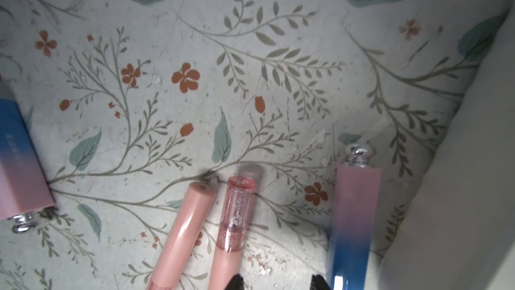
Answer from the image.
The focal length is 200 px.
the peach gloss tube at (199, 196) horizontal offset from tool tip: left: 0.05 m
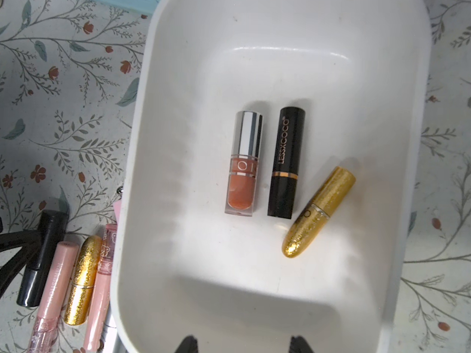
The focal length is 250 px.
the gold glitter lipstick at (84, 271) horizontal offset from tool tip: left: 0.15 m
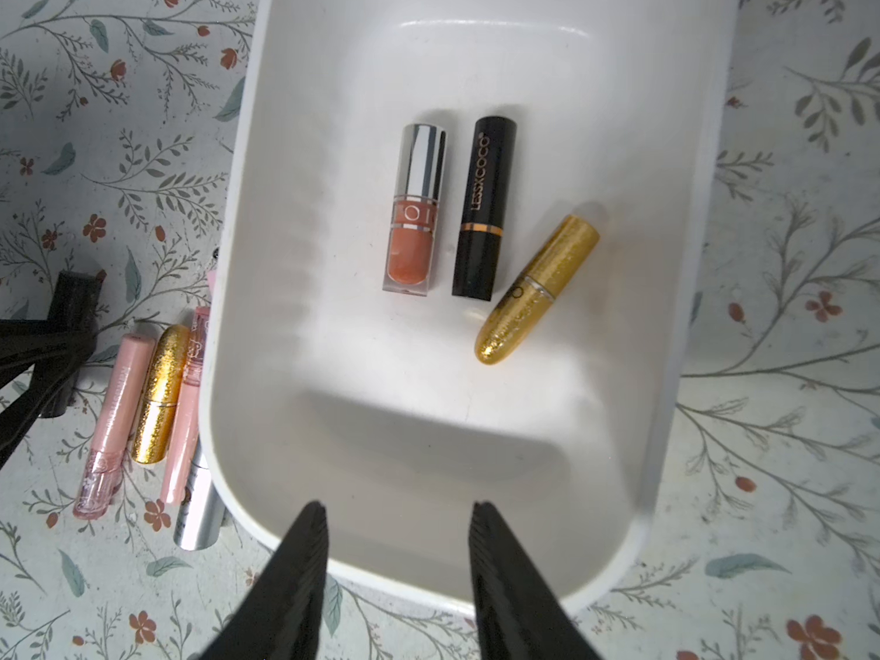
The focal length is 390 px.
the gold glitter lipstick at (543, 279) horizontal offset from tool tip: right: 0.06 m
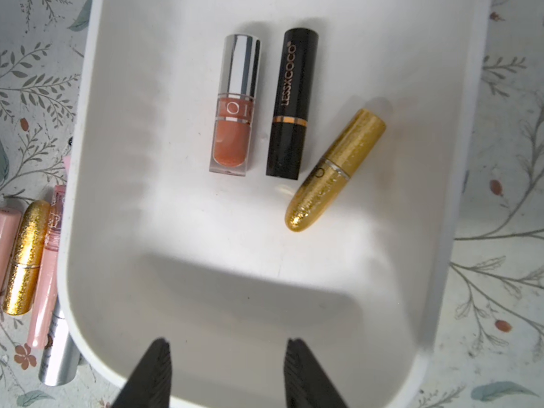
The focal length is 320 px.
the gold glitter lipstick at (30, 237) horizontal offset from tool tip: left: 0.14 m
